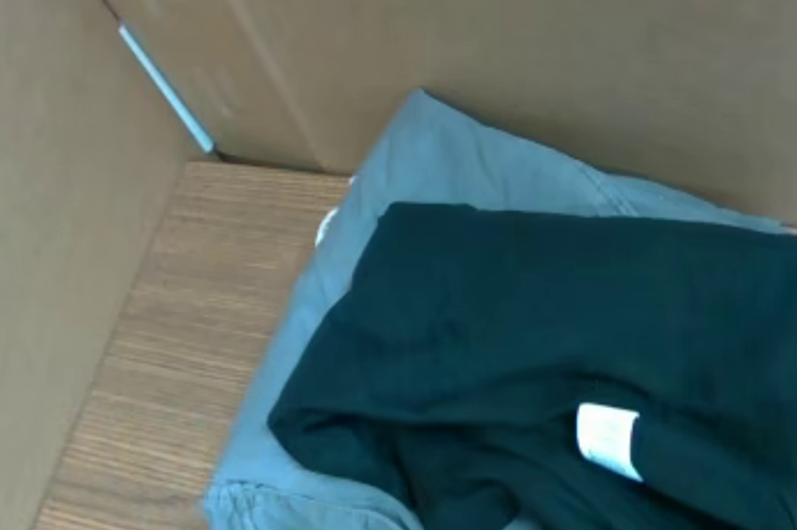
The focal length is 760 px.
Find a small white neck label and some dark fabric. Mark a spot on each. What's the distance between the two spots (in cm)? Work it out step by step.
Small white neck label: at (608, 422), depth ≈ 32.7 cm
Dark fabric: at (515, 315), depth ≈ 35.4 cm
Difference across the image ≈ 6.0 cm
Depth difference = 35.4 - 32.7 = 2.7 cm
Total distance = √(difference across the image² + depth difference²) = √(6.0² + 2.7²) = 6.6 cm
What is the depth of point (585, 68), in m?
0.379
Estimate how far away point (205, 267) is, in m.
0.559
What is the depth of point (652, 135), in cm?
41.3
